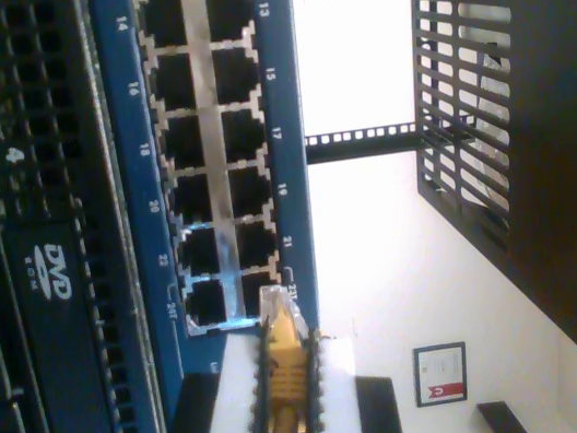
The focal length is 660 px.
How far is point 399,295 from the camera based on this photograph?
2.724 m

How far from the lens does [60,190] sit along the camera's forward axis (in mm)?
146

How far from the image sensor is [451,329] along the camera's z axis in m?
2.817

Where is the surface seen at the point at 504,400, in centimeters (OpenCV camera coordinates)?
(96.3, 82.1, 299.4)

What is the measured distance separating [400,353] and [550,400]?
758mm

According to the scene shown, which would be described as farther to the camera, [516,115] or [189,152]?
[516,115]

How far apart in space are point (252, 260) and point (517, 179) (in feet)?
0.885

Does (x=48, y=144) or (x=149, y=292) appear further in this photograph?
(x=149, y=292)

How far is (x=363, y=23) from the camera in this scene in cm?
207.9

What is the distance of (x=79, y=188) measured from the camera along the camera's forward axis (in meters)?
0.147

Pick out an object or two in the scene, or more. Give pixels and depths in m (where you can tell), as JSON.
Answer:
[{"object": "port block", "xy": [207, 164], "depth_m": 0.160}, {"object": "yellow-orange cable", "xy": [285, 389]}, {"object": "blue switch", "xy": [143, 185], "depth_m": 0.158}, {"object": "DVD drive", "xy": [48, 272], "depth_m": 0.151}]

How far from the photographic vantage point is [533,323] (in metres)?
2.840

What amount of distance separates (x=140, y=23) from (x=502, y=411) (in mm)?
3165

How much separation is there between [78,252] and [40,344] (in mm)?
25

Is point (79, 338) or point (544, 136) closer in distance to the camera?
point (79, 338)

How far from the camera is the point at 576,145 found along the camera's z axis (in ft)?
1.064

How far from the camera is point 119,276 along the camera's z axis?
0.509 feet

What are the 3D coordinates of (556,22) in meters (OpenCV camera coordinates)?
(0.131, -0.095, 0.326)
